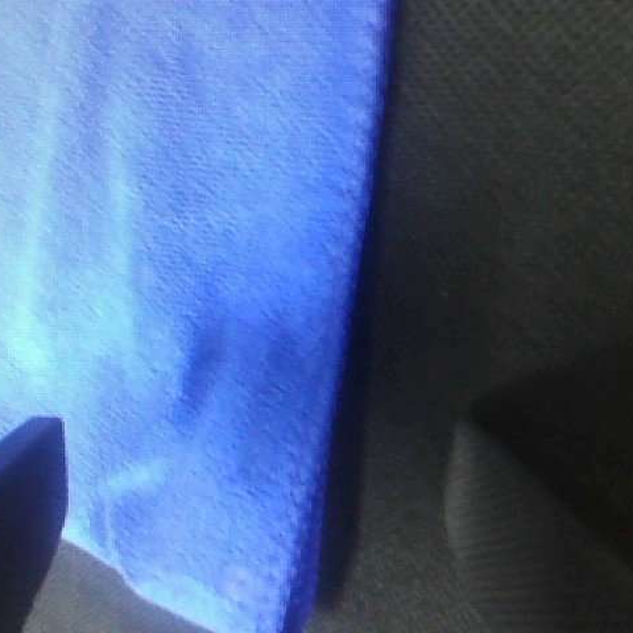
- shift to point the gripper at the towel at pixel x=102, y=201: left 37 mm; up 36 mm
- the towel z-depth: 159 mm
